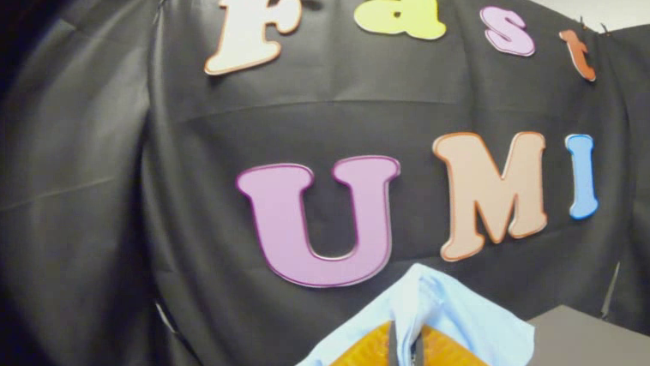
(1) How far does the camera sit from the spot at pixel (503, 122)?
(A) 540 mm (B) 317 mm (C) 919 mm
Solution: A
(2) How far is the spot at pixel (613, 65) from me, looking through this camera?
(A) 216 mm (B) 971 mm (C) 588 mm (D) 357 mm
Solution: C
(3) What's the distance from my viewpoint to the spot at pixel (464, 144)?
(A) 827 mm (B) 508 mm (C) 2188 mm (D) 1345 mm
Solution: B
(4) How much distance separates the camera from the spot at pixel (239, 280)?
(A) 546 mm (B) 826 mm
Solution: A
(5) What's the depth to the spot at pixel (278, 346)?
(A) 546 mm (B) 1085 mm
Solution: A
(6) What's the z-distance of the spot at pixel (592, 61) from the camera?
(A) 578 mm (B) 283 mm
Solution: A
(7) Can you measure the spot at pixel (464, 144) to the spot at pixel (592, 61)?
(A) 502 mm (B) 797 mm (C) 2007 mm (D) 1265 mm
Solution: B
